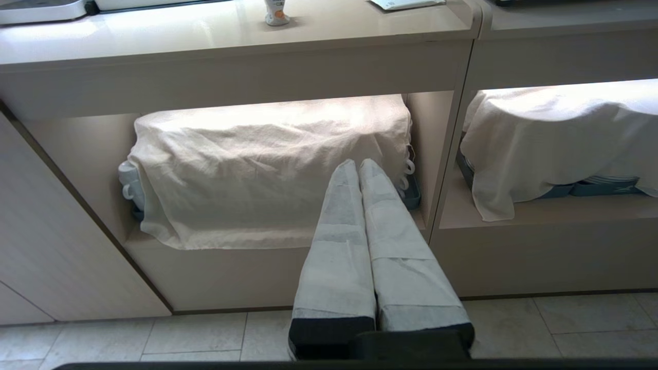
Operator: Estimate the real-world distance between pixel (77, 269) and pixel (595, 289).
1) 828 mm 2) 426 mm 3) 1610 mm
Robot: 3
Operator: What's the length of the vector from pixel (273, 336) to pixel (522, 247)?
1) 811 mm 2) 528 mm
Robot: 1
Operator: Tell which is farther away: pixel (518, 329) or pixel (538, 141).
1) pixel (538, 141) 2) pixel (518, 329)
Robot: 2
